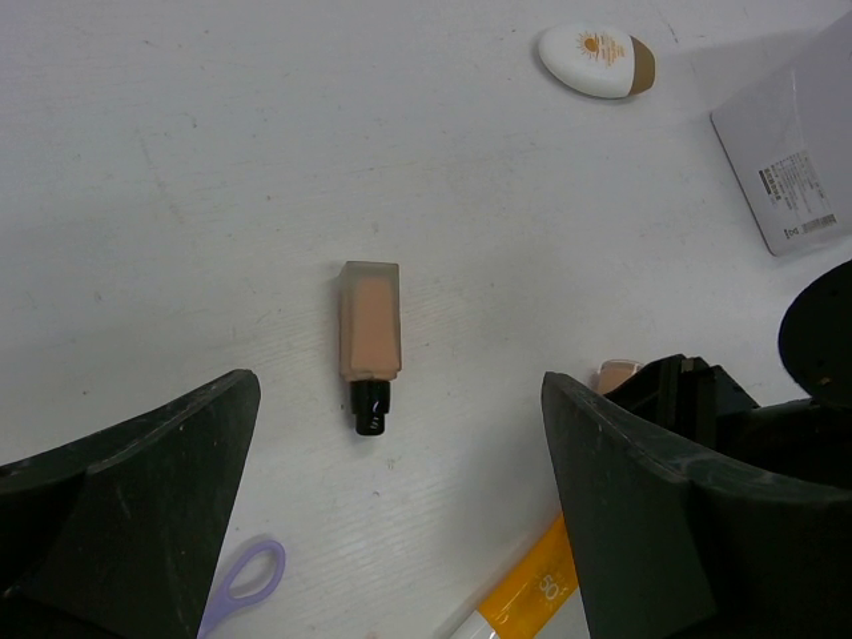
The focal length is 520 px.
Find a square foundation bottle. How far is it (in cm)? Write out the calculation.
Pixel: (370, 345)
Edge pixels: (370, 262), (370, 434)
Size in the image = 434 − 262 = 172 px
Physical size ≈ 9.9 cm
Distance = focal length × physical size / size in the image = 520 × 9.9 / 172 = 29.9 cm
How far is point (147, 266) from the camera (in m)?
0.297
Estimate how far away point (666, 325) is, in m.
0.402
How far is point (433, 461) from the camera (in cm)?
32.7
